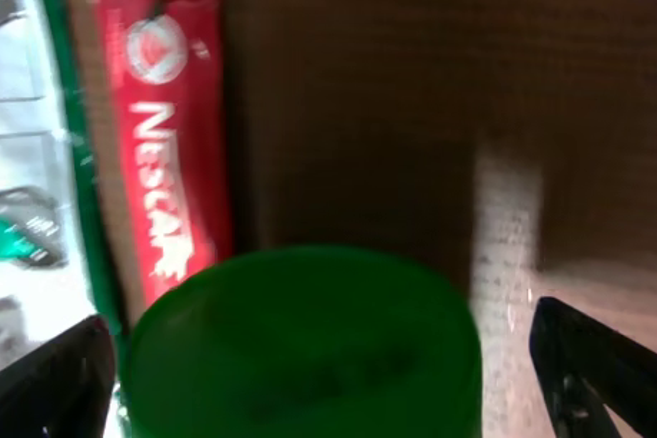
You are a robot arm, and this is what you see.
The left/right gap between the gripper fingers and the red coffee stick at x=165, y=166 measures 3.5cm left.
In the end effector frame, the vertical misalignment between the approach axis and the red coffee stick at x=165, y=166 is 2.8cm up.
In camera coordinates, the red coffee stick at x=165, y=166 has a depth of 11.1cm.
